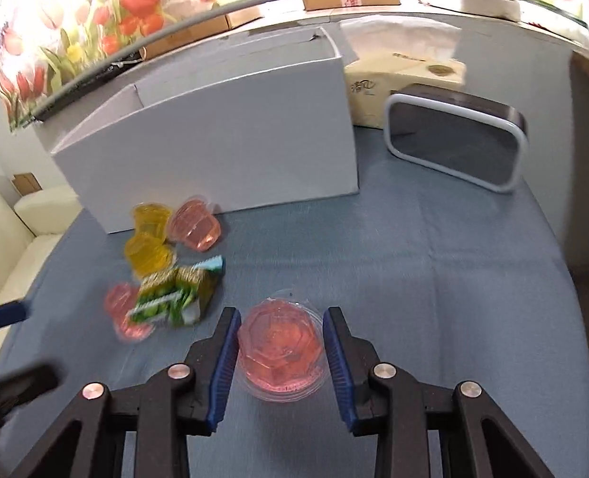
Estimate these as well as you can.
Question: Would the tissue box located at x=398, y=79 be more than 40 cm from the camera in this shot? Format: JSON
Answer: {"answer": false}

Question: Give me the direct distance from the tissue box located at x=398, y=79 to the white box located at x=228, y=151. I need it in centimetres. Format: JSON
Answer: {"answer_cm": 19.1}

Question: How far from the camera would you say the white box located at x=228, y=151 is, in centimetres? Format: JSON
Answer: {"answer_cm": 21.8}

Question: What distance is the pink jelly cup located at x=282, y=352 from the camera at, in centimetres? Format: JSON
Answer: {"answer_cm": 12.0}

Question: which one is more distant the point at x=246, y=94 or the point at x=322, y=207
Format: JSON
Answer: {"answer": "point at x=322, y=207"}

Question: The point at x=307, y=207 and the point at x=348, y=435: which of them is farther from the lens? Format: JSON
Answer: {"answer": "point at x=307, y=207"}

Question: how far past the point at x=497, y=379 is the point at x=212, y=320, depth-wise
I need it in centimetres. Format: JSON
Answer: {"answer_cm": 6.9}

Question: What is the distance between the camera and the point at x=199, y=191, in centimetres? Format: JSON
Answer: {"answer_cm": 24.9}

